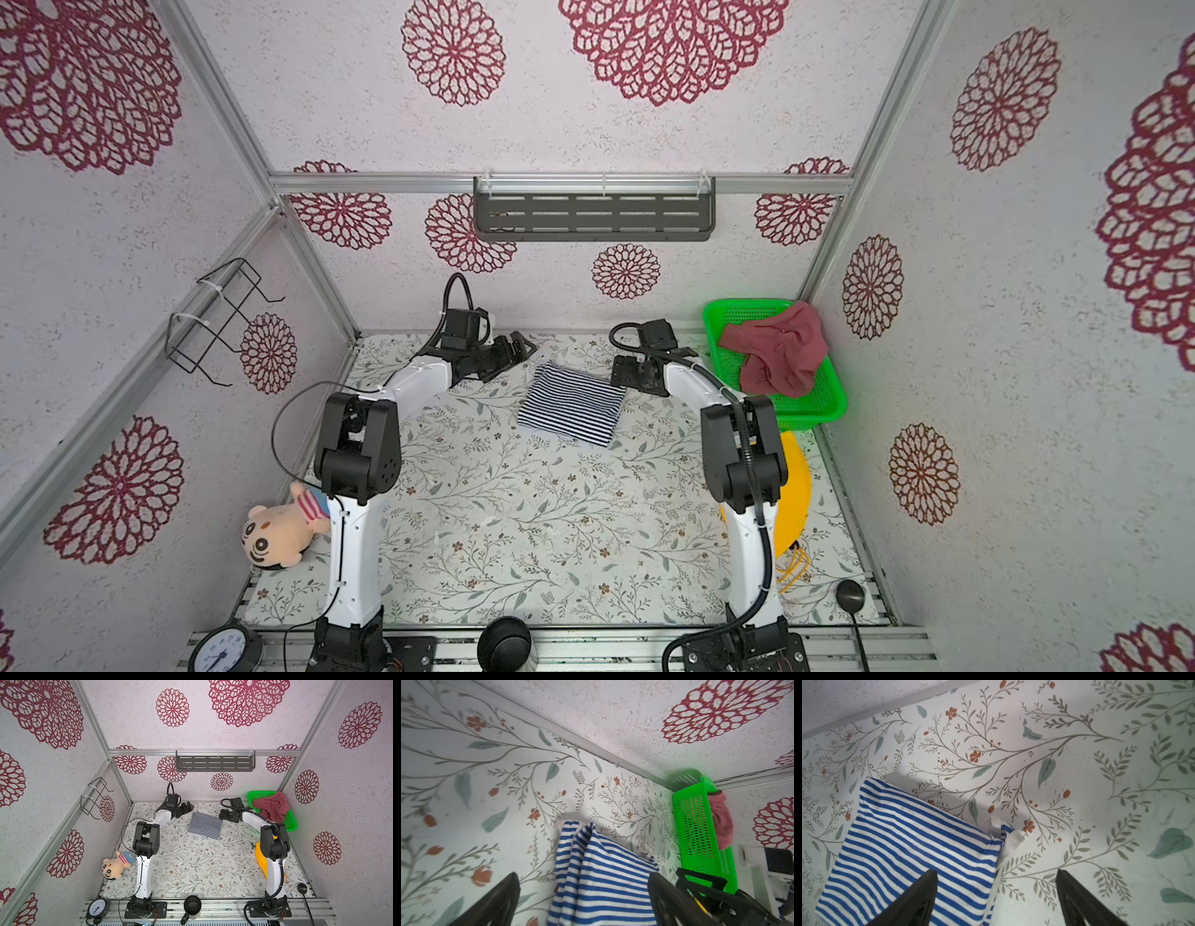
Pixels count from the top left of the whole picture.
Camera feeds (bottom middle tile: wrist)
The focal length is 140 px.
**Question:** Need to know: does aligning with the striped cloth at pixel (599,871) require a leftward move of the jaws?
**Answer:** no

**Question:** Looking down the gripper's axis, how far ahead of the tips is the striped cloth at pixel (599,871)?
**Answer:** approx. 6.0 cm

